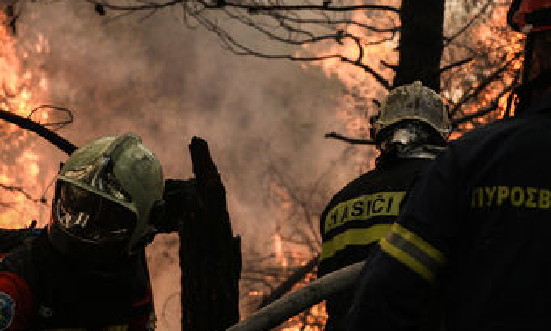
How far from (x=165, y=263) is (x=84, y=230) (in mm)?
18522

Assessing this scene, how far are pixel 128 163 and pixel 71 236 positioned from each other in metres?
0.34

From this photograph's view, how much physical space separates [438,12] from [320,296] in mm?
3355

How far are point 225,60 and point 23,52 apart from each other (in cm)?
561

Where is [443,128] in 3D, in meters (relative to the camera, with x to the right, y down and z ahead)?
(0.78, -0.17, 4.22)

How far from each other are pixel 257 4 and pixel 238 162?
720 inches

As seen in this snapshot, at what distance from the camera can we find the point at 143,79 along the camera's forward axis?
2486 cm

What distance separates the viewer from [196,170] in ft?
13.5

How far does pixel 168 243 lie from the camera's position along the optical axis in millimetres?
22394

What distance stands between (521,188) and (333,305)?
1835mm

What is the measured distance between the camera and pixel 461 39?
2232 centimetres

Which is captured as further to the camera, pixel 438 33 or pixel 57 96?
pixel 57 96

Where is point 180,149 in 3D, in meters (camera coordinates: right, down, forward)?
(-2.59, -0.43, 24.35)

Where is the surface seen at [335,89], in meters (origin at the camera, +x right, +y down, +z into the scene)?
(1.73, -2.19, 26.28)

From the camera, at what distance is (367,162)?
79.0 ft

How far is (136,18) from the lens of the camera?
82.5ft

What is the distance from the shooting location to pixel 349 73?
87.0 feet

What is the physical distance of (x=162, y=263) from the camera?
21.1 m

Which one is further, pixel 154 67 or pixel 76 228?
pixel 154 67

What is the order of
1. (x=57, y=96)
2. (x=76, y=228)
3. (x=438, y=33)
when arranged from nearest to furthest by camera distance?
(x=76, y=228), (x=438, y=33), (x=57, y=96)

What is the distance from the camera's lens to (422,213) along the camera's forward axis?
6.96ft

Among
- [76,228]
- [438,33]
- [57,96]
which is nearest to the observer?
[76,228]
